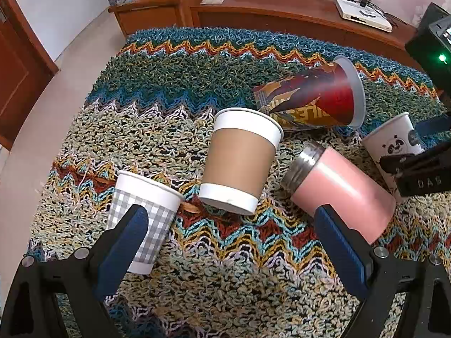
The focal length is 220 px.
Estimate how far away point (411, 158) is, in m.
0.13
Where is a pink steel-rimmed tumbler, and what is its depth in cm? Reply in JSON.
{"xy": [341, 189], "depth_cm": 16.1}
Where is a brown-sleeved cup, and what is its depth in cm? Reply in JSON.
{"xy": [238, 161], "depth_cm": 17.9}
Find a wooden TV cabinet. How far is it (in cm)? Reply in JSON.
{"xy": [281, 5], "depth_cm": 98.4}
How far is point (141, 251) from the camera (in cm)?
16.0
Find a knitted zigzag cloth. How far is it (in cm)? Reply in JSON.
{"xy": [192, 65], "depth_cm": 33.3}
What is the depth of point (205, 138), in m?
0.26
